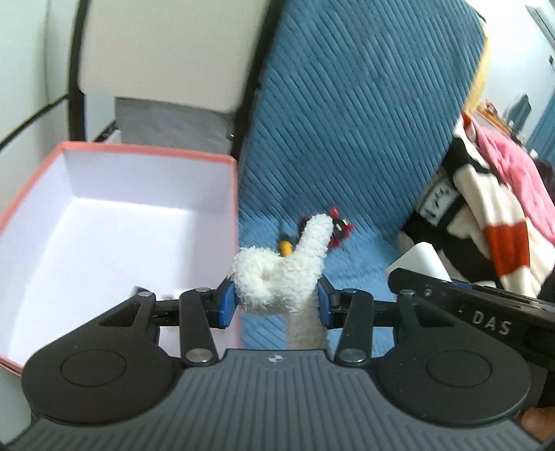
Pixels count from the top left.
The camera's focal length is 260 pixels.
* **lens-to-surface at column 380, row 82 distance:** 33.9 centimetres
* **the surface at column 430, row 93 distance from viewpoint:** 34.8 centimetres
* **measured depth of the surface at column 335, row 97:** 35.4 centimetres
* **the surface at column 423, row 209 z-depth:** 48.4 centimetres
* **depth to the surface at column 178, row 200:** 42.9 centimetres
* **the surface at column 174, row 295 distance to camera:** 32.8 centimetres
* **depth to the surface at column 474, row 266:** 34.1 centimetres
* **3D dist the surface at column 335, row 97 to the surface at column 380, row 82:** 7.9 centimetres
